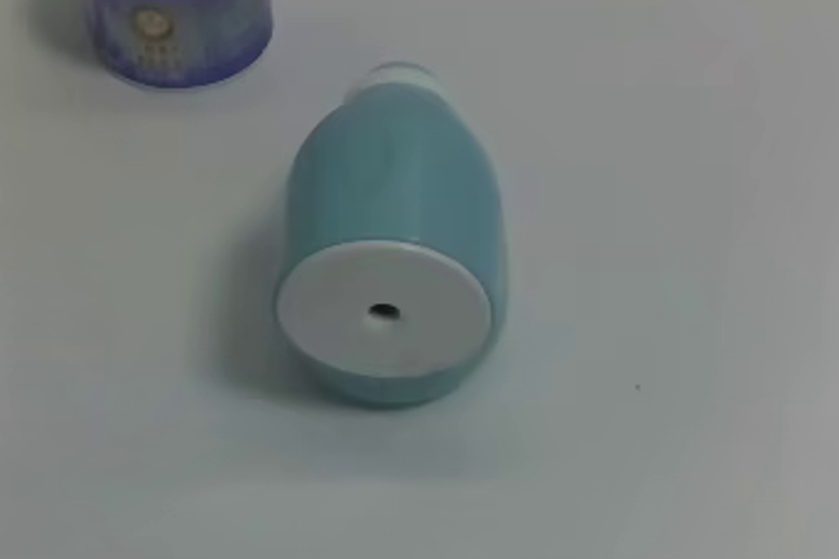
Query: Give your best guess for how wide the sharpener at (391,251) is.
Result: That'd be about 2.4 inches.
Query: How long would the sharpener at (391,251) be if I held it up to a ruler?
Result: 4.0 inches end to end.
